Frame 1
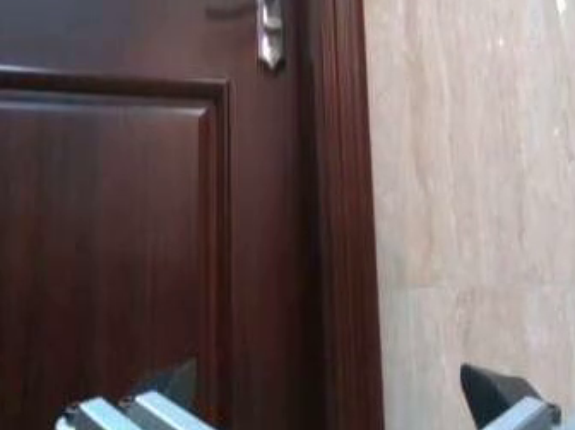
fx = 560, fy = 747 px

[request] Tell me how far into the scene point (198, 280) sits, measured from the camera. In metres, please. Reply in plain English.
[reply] In camera coordinates, point (198, 280) has a depth of 0.846 m.
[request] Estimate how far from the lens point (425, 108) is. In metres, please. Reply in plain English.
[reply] In camera coordinates, point (425, 108) has a depth of 0.854 m.
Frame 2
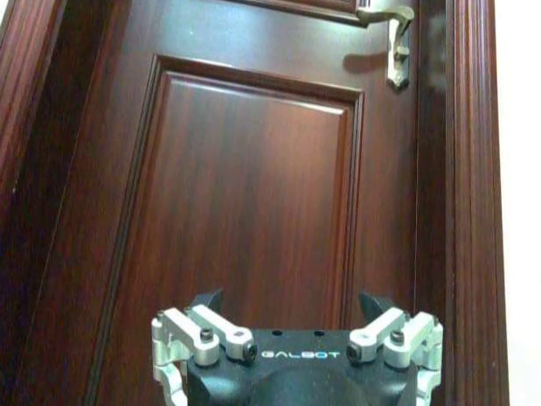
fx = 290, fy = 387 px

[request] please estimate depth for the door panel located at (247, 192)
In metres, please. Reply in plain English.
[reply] The door panel located at (247, 192) has a depth from the camera of 0.567 m.
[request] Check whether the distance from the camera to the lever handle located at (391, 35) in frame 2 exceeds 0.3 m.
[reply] yes
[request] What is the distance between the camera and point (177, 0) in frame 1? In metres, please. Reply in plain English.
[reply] Point (177, 0) in frame 1 is at a depth of 0.901 m.
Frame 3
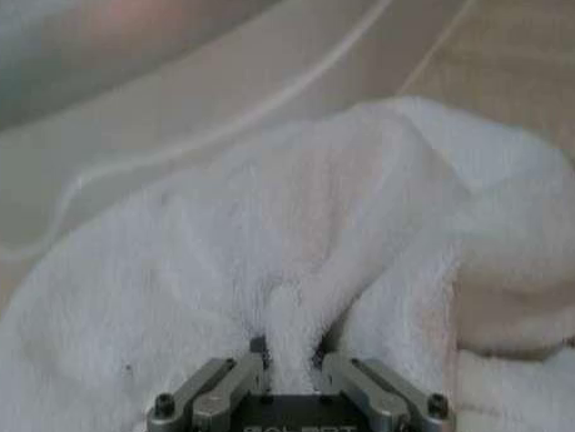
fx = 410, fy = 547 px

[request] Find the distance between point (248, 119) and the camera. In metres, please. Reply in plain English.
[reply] Measured from the camera, point (248, 119) is 0.404 m away.
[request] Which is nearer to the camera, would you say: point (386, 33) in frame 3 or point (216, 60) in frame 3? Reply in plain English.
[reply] Of point (386, 33) in frame 3 and point (216, 60) in frame 3, the lower depth value goes to point (216, 60) in frame 3.
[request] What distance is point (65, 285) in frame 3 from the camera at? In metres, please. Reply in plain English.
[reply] From the lens, point (65, 285) in frame 3 is about 0.246 m away.
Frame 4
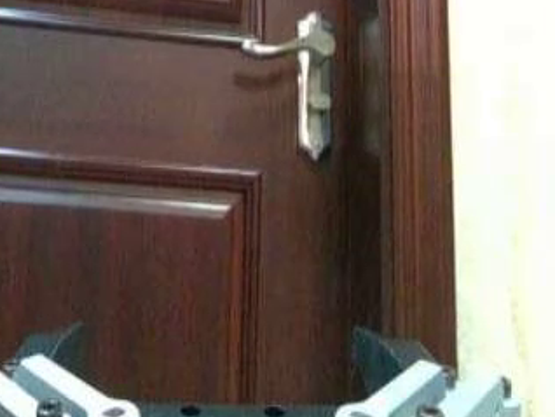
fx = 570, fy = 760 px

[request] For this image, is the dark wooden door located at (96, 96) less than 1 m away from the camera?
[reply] yes
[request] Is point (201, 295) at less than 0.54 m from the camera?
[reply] no
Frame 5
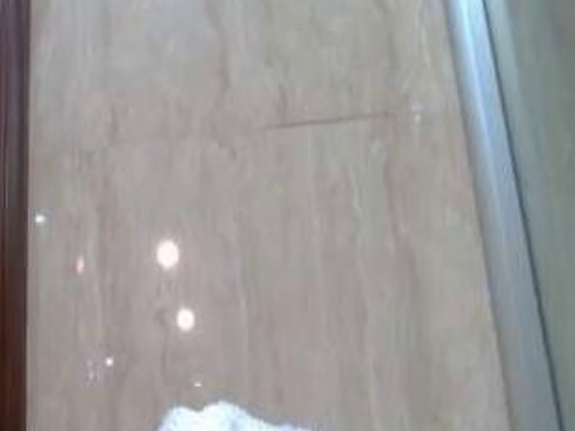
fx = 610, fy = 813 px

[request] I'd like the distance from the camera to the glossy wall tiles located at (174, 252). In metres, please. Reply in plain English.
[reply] Along the camera's viewing axis, the glossy wall tiles located at (174, 252) are 0.680 m out.
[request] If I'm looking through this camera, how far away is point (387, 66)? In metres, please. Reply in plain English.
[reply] Point (387, 66) has a depth from the camera of 0.776 m.
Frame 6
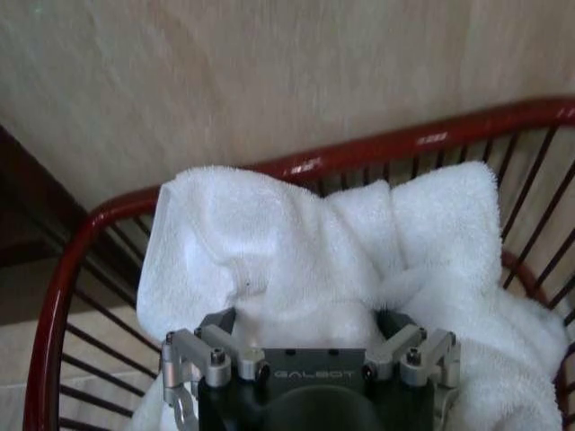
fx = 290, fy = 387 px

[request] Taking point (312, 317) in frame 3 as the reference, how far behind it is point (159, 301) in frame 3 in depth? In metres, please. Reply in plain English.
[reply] The depth offset of point (159, 301) in frame 3 relative to point (312, 317) in frame 3 is 0.042 m.
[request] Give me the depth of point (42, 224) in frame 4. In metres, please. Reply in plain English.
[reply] The camera's distance to point (42, 224) in frame 4 comes out to 0.665 m.
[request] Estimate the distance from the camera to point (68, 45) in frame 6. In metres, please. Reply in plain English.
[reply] The depth at point (68, 45) in frame 6 is 0.173 m.
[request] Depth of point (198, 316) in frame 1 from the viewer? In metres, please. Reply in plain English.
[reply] Relative to the camera, point (198, 316) in frame 1 sits at a depth of 0.839 m.
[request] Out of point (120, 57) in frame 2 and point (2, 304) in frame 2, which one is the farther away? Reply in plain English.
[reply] Ranking point (120, 57) in frame 2 and point (2, 304) in frame 2 by depth, the farther comes out as point (120, 57) in frame 2.
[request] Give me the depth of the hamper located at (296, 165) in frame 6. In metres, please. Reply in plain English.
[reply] The hamper located at (296, 165) in frame 6 has a depth from the camera of 0.211 m.
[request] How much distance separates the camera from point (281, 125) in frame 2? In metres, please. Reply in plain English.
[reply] The camera's distance to point (281, 125) in frame 2 comes out to 0.592 m.
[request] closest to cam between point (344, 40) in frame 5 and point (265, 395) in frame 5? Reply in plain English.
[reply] Of the two, point (344, 40) in frame 5 and point (265, 395) in frame 5, the one nearest the camera is point (265, 395) in frame 5.
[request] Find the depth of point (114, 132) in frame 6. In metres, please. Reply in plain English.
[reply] From where the picture was taken, point (114, 132) in frame 6 is about 0.208 m away.
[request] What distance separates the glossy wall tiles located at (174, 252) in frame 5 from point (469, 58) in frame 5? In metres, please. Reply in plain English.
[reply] Measured in 3D, the distance from the glossy wall tiles located at (174, 252) in frame 5 to point (469, 58) in frame 5 is 0.381 m.
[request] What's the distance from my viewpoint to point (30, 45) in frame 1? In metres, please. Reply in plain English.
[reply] The distance between the lens and point (30, 45) in frame 1 is 0.842 m.
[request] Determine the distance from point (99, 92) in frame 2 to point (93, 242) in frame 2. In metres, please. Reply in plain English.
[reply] As the crow flies, point (99, 92) in frame 2 to point (93, 242) in frame 2 is 0.233 m.
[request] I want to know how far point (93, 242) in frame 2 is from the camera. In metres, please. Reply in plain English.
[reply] The distance from the camera to point (93, 242) in frame 2 is 0.543 m.
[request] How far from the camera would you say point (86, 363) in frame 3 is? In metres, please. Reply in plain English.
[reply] Seen from the camera, point (86, 363) in frame 3 lies at a depth of 0.221 m.
